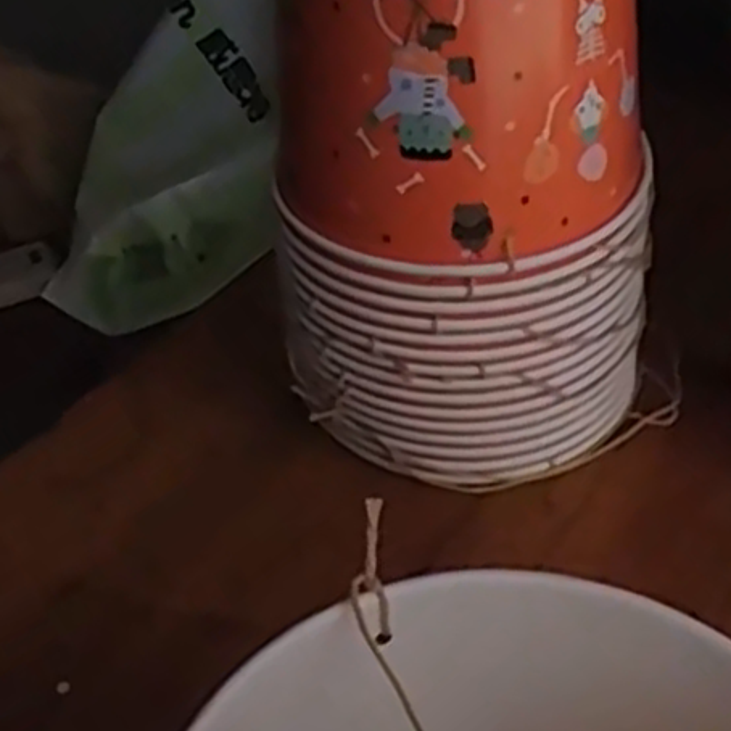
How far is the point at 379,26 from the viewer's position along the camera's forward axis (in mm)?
359

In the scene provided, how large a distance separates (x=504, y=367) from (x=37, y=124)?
0.66m

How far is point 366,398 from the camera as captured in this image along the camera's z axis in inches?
18.64

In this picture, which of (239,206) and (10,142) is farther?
(10,142)

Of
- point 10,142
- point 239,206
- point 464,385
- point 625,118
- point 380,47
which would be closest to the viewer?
point 380,47

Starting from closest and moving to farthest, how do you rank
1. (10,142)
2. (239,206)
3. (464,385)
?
(464,385)
(239,206)
(10,142)

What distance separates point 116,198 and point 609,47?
1.911ft

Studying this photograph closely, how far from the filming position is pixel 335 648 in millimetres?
286

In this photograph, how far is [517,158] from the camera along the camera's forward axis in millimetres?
384

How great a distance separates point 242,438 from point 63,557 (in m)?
0.10

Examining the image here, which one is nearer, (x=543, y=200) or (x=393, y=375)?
(x=543, y=200)

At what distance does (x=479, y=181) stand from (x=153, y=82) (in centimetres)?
56.6

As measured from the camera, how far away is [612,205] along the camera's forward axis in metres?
0.42

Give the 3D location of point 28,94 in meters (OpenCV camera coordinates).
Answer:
(-0.301, -0.241, 0.938)

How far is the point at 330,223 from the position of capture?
422 millimetres

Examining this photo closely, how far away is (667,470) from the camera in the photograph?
0.49 m

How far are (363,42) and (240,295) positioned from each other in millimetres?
224

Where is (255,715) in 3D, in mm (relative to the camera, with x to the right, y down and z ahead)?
(-27, 84, 273)

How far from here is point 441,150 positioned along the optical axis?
38.3cm

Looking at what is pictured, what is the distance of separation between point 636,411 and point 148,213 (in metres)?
0.49

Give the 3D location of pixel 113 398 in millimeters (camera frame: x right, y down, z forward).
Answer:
(-127, 16, 550)

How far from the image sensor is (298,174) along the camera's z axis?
0.43 metres

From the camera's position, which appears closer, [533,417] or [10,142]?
[533,417]
